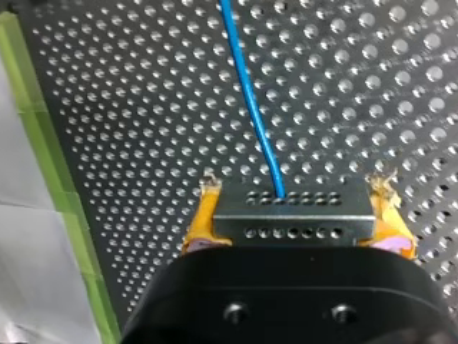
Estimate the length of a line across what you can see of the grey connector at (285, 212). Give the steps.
True size ~ 4.2 cm
Edges: (213, 212), (372, 212)
Size in pixels = 372 - 213 = 159 px
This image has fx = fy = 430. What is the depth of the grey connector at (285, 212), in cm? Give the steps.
Depth = focal length * true size / size in pixels = 430 * 4.2 / 159 = 11.4 cm
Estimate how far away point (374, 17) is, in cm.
28.0
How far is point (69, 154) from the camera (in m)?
0.467
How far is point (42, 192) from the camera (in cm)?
51.6
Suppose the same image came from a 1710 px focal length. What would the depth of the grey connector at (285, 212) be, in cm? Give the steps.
Depth = focal length * true size / size in pixels = 1710 * 4.2 / 159 = 45.2 cm
